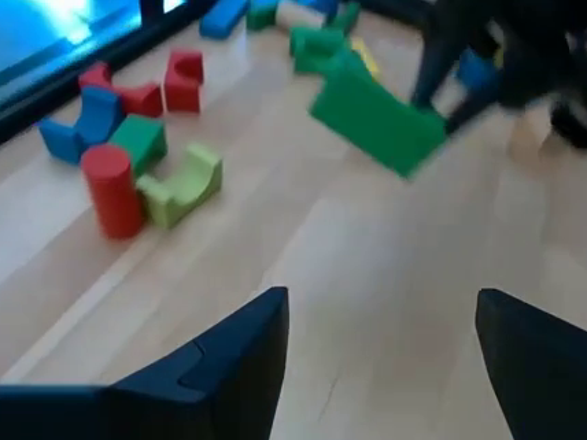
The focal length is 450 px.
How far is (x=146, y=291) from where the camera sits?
0.296m

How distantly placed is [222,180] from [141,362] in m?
0.159

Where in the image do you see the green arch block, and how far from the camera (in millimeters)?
(376, 121), 205 millimeters

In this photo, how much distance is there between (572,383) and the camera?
0.212ft

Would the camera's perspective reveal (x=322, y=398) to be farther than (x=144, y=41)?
No

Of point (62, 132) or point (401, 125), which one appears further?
point (62, 132)

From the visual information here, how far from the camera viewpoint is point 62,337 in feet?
0.887

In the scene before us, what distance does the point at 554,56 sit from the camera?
20.7 cm

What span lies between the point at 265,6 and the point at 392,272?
1.240 feet

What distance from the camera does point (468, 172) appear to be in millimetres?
409

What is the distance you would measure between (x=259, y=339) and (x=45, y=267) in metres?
0.270

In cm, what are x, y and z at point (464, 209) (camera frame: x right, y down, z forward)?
(14.9, -1.0, 37.7)

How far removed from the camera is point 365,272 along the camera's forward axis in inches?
12.69

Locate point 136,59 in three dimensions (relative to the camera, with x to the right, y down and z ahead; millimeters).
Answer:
(-158, -162, 469)

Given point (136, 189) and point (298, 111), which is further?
point (298, 111)

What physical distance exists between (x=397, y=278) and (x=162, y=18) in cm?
38.6

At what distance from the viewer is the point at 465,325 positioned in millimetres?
300

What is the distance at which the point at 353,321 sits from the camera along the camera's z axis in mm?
294
